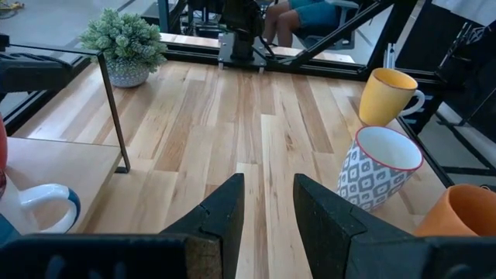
Turning the photo 90 degrees so its right edge becomes the bottom, would the pale handle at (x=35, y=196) be below or above the gripper?
Above.
In a depth image where larger numbers mean farther from the camera, which would have the larger value, the pale handle or the patterned mug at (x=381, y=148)?
The patterned mug.
If a function returns true when its first argument is nearer the camera, does `check(the pale handle, the patterned mug)` return true?
Yes.
To switch this shot from landscape to portrait, suppose you rotate it a quarter turn to the left, counterclockwise. Would the patterned mug then sit above or below the pale handle?
Above.
Which side should I shove the patterned mug from, left or right, so it slides out of the frame across the closer side edge?
Left.
